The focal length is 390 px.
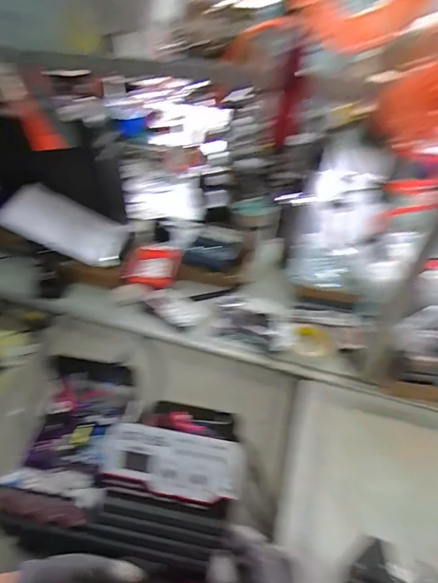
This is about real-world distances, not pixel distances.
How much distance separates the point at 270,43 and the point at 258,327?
2.123 feet

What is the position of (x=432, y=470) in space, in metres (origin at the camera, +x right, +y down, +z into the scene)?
(0.394, 0.335, 0.720)

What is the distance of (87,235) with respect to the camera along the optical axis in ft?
3.47

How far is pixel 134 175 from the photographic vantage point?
174.5 cm

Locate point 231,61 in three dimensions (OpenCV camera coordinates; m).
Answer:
(0.025, -0.551, 1.018)

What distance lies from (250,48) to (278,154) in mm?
309

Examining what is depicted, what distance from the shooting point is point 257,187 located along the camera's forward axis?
134.1cm

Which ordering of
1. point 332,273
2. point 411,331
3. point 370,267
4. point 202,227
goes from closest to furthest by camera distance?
point 411,331, point 370,267, point 332,273, point 202,227

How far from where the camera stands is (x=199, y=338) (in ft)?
3.01

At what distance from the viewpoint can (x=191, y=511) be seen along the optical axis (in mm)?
398

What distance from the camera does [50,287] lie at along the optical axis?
0.99m

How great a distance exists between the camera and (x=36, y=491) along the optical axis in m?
0.45

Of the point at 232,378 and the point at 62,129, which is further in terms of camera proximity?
the point at 62,129

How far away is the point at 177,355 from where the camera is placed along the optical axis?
88.5cm

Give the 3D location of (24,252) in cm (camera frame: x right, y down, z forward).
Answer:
(-56.2, -11.0, 109.8)

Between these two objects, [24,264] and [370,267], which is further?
[24,264]

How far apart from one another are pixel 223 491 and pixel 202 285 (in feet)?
2.27

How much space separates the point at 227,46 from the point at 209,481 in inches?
37.80

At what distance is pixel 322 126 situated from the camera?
56.88 inches

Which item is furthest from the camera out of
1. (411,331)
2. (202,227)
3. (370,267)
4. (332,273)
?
(202,227)

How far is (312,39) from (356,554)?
102.2cm

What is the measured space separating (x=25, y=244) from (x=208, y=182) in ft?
2.17

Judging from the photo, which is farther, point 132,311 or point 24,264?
point 24,264
